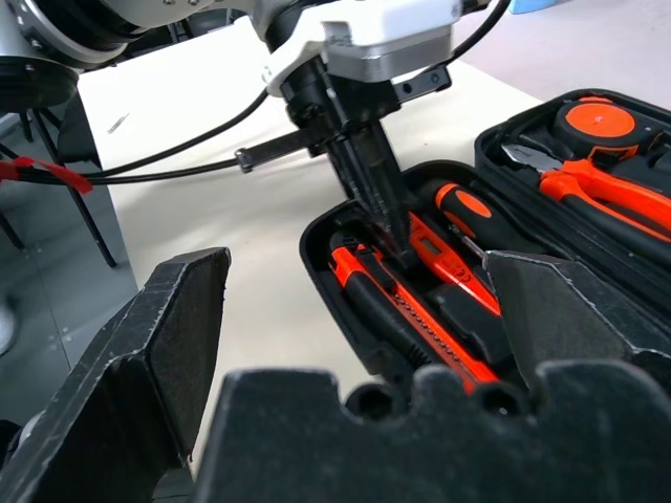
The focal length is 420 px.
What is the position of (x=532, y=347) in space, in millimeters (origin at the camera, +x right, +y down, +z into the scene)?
(40, 20, 83)

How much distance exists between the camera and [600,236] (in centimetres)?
22.6

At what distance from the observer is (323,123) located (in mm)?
220

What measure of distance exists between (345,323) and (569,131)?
20.2cm

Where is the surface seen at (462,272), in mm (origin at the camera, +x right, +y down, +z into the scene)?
(76, 14, 239)

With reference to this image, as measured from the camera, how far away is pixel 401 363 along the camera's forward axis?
0.209 metres

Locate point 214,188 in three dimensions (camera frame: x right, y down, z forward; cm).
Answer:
(-9.7, -5.1, 35.1)

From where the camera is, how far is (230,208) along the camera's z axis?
13.12 inches

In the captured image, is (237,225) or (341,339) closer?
(341,339)

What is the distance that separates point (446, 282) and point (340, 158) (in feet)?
0.308

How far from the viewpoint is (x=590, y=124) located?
0.282 m

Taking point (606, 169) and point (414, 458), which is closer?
point (414, 458)

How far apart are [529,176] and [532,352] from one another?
21.7 cm

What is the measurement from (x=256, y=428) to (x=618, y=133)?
31.7 cm

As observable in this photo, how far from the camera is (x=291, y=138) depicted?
231 mm

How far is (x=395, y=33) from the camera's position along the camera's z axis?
0.141 metres

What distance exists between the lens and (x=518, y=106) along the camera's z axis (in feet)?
1.197

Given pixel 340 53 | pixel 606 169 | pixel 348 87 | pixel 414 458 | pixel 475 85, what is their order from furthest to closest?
pixel 475 85
pixel 606 169
pixel 348 87
pixel 340 53
pixel 414 458

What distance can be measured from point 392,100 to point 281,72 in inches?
2.28

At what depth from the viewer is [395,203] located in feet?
0.779

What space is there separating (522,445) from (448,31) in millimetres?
147

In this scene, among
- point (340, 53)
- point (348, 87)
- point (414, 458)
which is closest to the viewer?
point (414, 458)

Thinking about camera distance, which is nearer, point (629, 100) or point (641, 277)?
point (641, 277)
